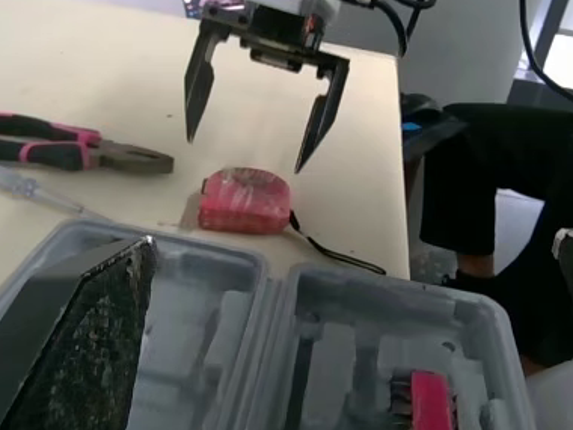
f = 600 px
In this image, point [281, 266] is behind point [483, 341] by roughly 0.052 metres.
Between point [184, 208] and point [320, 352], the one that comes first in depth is point [320, 352].
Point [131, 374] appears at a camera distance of 0.089 metres.
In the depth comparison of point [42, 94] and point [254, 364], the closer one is point [254, 364].
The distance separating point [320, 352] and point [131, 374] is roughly 0.184 metres.
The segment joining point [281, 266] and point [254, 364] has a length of 0.093 metres.
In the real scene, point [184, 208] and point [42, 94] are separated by 0.199 metres, point to point.
